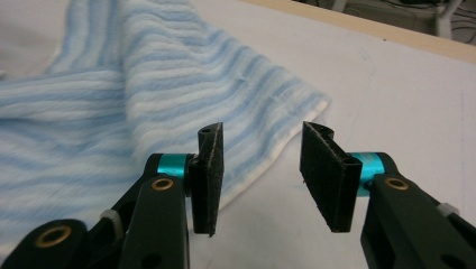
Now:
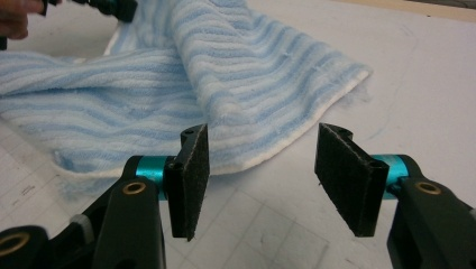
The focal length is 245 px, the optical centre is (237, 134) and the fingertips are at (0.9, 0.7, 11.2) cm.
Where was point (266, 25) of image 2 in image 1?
[222, 42]
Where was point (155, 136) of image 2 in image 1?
[83, 182]
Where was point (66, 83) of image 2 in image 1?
out of view
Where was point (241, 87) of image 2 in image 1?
[191, 123]
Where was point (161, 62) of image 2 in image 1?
[97, 88]
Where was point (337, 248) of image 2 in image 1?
out of view
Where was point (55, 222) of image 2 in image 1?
out of view
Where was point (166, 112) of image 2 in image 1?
[100, 151]
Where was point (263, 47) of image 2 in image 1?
[218, 67]
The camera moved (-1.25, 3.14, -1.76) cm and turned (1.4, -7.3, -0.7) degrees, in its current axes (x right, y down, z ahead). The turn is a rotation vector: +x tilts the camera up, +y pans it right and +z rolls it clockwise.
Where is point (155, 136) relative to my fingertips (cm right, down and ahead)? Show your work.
Match in image 1: (83, 182)
Lens distortion: small
With the camera's turn undone = (83, 182) rotated by (-1.4, 7.3, 0.7) degrees = (122, 183)
Disparity in y = 183 − 136 = 47 px
Pixels from centre = 183 − 134 = 49 px
Depth = (focal length × move down − pixels from centre × move ahead) ÷ disparity = (245 × 3.14 − 49 × (-1.76)) ÷ 47 = (769.3 − (-86.24)) ÷ 47 = 855.54 ÷ 47 = 18.2 cm
Right of the camera = (x − centre x) × depth ÷ focal length = (155 − 237) × 18.2 ÷ 245 = -6.1 cm
Down from the camera = (y − centre y) × depth ÷ focal length = (136 − 134) × 18.2 ÷ 245 = 0.1 cm
From the fingertips = (right, down, depth) − fingertips = (-6.1, 0.1, 18.2) − (0.9, 0.7, 11.2) = (-7.0, -0.6, 7.0) cm
If I closed now, would that point be between the fingertips? no
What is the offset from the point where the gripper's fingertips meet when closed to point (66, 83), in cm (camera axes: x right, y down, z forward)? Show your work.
Match in image 1: out of view, so can't triangulate
Depth ≈ 20.4 cm
Right of the camera ≈ -14.4 cm
Down from the camera ≈ -4.3 cm
From the fingertips = (right, down, depth) − fingertips = (-14.4, -4.3, 20.4) − (0.9, 0.7, 11.2) = (-15.3, -5.0, 9.2) cm
If I closed now, would that point be between the fingertips? no
